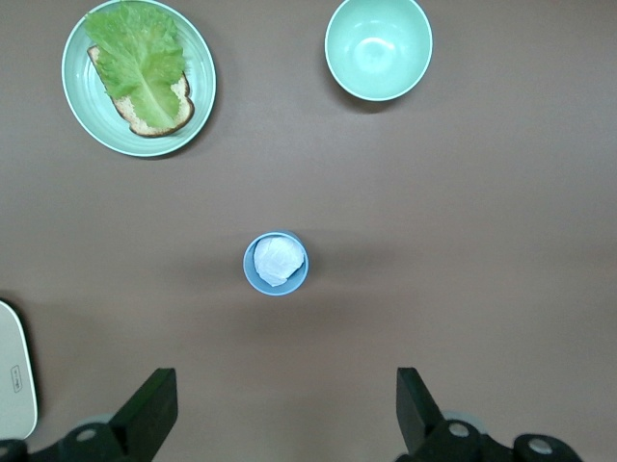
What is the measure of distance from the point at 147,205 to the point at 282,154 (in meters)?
0.209

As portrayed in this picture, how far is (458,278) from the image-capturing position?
571mm

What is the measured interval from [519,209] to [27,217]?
2.372ft

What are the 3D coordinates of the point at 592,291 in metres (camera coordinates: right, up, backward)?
(0.441, -0.088, -0.581)

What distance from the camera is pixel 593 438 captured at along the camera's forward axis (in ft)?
2.039

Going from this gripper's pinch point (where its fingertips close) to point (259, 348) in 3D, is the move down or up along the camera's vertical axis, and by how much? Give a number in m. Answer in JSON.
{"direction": "down", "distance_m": 0.115}

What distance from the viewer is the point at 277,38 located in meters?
0.509

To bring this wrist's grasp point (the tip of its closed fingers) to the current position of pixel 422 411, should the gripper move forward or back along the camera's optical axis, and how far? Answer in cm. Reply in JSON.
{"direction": "back", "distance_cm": 4.8}

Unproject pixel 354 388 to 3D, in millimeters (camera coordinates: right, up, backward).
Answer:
(68, -245, -594)

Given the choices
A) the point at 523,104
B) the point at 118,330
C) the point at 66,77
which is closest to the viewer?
the point at 66,77

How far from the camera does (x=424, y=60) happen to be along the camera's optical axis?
47.3 centimetres

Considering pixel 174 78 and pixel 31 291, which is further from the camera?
pixel 31 291

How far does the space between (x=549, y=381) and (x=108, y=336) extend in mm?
706

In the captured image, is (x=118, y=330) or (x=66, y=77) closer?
(x=66, y=77)

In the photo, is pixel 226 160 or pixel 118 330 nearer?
pixel 226 160

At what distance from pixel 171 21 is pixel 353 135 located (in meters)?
0.281

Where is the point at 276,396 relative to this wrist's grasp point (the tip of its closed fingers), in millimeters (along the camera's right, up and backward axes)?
(-46, -194, -428)

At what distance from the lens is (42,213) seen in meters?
0.536

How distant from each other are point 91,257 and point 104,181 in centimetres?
11.5

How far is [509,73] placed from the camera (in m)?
0.525

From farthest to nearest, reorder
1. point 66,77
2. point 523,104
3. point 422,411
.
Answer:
point 523,104, point 66,77, point 422,411

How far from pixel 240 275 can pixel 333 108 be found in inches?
10.96

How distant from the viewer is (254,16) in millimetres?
504

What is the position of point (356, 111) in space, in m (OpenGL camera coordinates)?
(0.063, 0.176, -0.527)

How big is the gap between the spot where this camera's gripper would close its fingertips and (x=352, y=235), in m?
0.403

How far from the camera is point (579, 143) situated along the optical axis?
0.544m

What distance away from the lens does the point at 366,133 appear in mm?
533
